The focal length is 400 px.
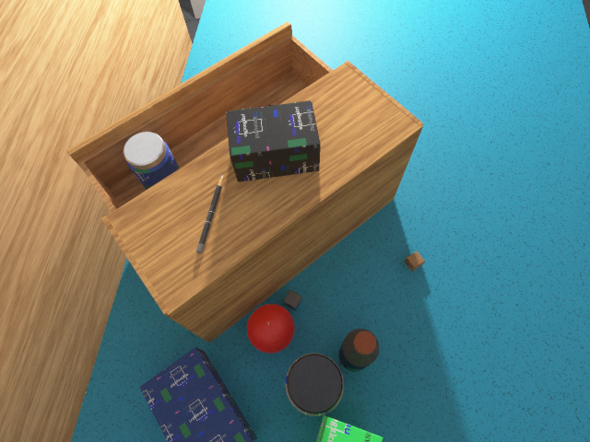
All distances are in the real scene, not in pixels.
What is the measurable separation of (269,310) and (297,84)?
0.439 meters

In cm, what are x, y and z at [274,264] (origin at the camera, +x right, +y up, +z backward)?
(-3.2, -6.8, -62.1)

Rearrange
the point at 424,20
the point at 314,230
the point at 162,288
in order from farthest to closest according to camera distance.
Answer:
the point at 424,20 > the point at 314,230 > the point at 162,288

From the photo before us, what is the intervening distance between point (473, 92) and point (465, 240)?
0.376 m

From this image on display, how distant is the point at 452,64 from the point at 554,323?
2.021ft

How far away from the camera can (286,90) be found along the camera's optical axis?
2.569 ft

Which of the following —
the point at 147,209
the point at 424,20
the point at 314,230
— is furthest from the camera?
the point at 424,20

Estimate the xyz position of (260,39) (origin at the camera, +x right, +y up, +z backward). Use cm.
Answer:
(-6.0, 31.8, -70.2)

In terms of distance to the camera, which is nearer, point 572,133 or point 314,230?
point 314,230

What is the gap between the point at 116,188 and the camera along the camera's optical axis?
2.302ft

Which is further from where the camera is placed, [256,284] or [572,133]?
[572,133]

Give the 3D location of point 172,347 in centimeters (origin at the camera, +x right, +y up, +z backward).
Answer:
(-21.4, -22.2, -70.5)

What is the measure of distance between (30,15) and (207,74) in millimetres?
380

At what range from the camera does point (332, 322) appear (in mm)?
714

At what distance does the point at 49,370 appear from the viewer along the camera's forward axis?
893 millimetres

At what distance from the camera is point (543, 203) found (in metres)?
0.799

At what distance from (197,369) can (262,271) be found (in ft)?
0.619

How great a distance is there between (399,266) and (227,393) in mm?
376

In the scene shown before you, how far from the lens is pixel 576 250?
0.756m

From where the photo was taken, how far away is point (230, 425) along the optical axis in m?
0.593

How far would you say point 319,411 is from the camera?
54.8 cm

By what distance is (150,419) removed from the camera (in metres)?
0.658
